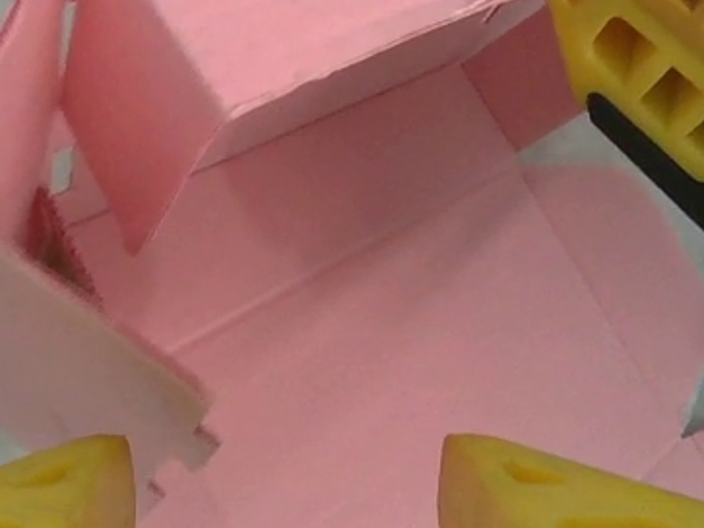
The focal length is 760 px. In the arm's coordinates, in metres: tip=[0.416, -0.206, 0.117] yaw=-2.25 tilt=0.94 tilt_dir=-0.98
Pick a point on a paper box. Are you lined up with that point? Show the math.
Paper box: pixel (301, 261)
Spot straight below the gripper: (129, 507)
Gap right in the image ≈ 0.042 m
Gap up in the image ≈ 0.064 m
Image right, in the arm's axes = (cos(yaw), sin(yaw)) = (cos(-2.25), sin(-2.25)) = (-0.628, -0.778)
Image up, in the arm's axes = (-sin(yaw), cos(yaw)) = (0.778, -0.628)
Move = gap right × image right + gap up × image up = 0.042 × (-0.628, -0.778) + 0.064 × (0.778, -0.628) = (0.023, -0.073) m
Target = tip + move = (0.416, -0.206) + (0.023, -0.073) = (0.439, -0.279) m
Distance to move = √(0.023² + (-0.073)²) = 0.077 m
Lined up (within 0.02 m)? 0.077 ≥ 0.02, so no
